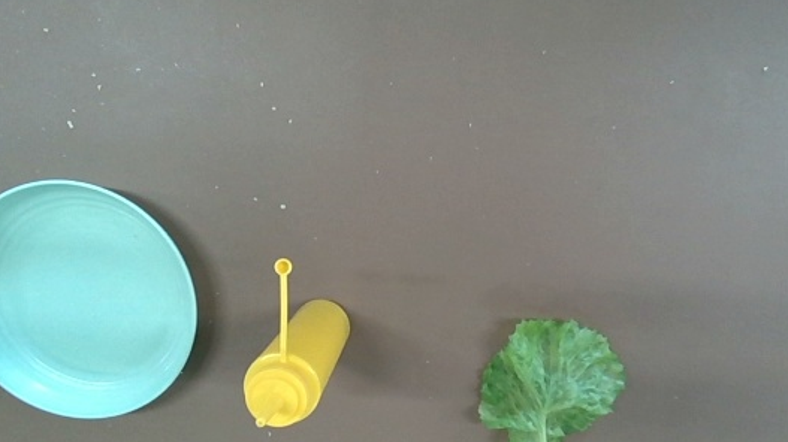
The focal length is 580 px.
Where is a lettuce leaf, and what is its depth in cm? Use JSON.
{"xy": [552, 383], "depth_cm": 48.1}
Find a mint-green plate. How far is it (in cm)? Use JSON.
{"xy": [74, 293], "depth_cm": 48.3}
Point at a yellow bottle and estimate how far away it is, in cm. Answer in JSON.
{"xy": [286, 380], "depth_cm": 34.4}
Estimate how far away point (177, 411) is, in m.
0.51
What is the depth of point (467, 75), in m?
0.45
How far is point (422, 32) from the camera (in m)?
0.44
